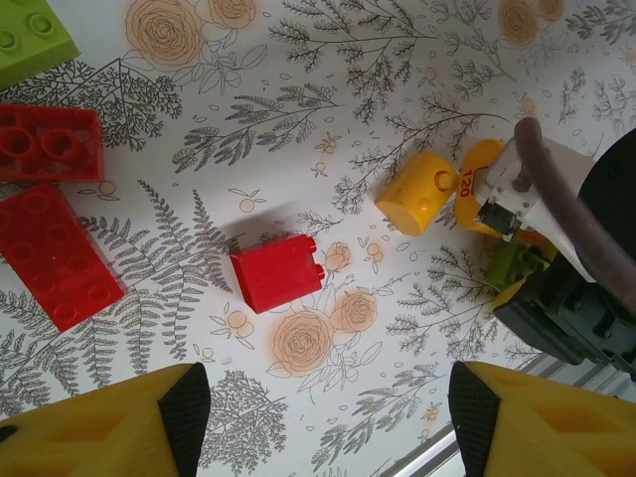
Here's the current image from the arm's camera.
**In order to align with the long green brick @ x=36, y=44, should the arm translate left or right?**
Left.

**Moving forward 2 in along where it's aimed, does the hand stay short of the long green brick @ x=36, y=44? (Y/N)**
Y.

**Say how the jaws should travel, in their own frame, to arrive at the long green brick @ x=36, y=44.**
5.1 in to the left / 3.0 in up / 4.8 in forward.

